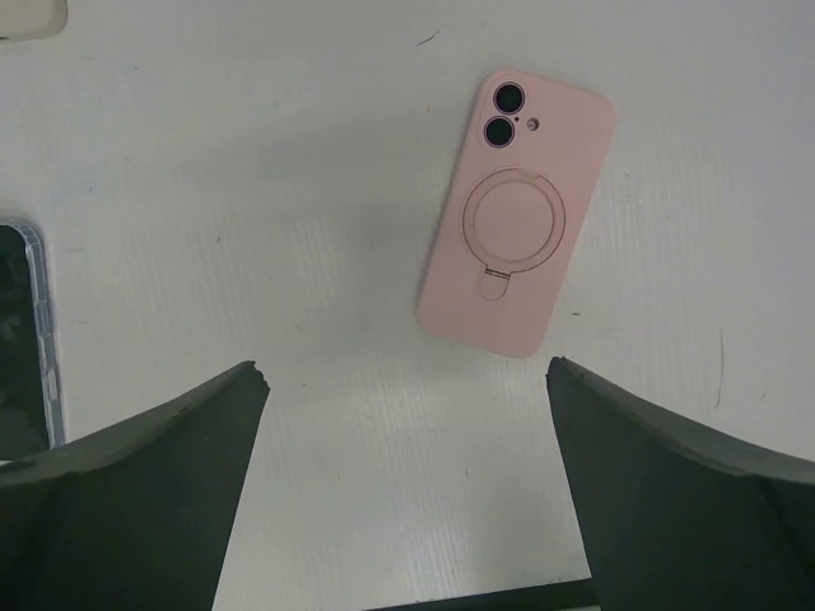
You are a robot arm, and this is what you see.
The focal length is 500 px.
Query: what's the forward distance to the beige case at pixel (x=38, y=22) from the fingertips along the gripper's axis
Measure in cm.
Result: Something like 20.0 cm.
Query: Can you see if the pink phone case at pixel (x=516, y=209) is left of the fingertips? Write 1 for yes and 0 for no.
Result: 0
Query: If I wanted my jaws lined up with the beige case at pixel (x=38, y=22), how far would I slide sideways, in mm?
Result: Looks like 193 mm to the left.
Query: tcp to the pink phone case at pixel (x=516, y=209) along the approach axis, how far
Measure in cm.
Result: About 14.2 cm.
